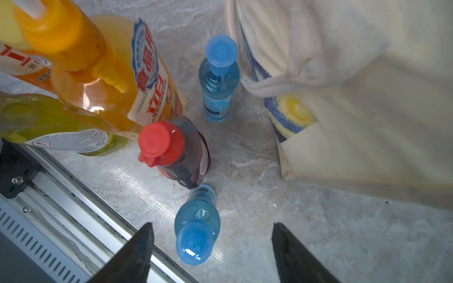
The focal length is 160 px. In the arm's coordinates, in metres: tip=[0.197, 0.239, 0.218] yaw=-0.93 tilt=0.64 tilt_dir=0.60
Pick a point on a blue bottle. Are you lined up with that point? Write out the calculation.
Blue bottle: pixel (197, 215)
Going straight down, the gripper lands at: (215, 205)
Offset right in the picture ~ -0.018 m
Offset up in the picture ~ -0.007 m
Picture right, in the arm's axes = (cos(yaw), sin(yaw)) = (cos(-0.93), sin(-0.93)) = (0.598, -0.802)
Picture up, in the arm's axes = (-sin(yaw), cos(yaw)) = (0.802, 0.598)
Move = offset right * picture right + offset up * picture up = -0.018 * (0.598, -0.802) + (-0.007) * (0.802, 0.598) = (-0.016, 0.010) m
Goal = tip + move = (0.197, 0.239) + (-0.016, 0.010) = (0.181, 0.249) m
Length of the move = sqrt((-0.016)**2 + 0.010**2) = 0.019 m
Lined up (within 0.02 m)? 0.019 < 0.02, so yes
